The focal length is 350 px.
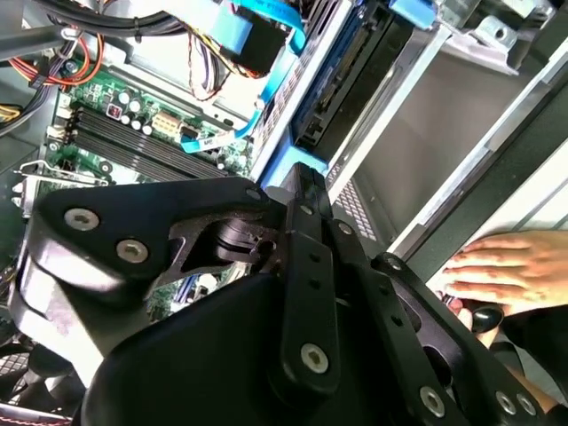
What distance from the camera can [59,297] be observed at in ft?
0.22

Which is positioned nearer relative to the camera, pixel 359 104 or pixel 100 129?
pixel 359 104

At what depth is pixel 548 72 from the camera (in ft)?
0.44

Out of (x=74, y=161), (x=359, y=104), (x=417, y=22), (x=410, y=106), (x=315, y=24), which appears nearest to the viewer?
(x=417, y=22)

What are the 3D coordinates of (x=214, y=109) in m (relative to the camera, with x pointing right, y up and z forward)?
(-0.058, 0.085, 0.295)

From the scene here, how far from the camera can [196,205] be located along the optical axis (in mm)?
95

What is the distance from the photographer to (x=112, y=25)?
0.679ft

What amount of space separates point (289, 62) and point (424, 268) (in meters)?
0.14

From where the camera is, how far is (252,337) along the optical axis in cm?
7.1

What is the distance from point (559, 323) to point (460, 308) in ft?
1.22

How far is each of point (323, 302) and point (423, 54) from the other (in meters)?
0.12

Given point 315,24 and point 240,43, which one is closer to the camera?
point 240,43

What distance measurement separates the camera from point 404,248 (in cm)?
17.7

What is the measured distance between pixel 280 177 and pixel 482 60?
0.11 metres

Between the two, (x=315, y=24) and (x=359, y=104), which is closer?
(x=359, y=104)

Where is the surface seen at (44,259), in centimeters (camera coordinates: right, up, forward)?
(-4.5, -0.9, 6.6)

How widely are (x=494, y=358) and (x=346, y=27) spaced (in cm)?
12.9

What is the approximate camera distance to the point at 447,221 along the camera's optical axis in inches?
6.39

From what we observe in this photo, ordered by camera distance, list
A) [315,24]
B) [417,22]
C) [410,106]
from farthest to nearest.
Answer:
[410,106], [315,24], [417,22]

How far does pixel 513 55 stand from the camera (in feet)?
0.45

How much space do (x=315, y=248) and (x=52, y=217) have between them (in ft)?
0.20

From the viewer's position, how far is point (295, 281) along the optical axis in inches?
3.19

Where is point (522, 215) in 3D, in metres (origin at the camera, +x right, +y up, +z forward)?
(0.258, -0.004, 0.374)
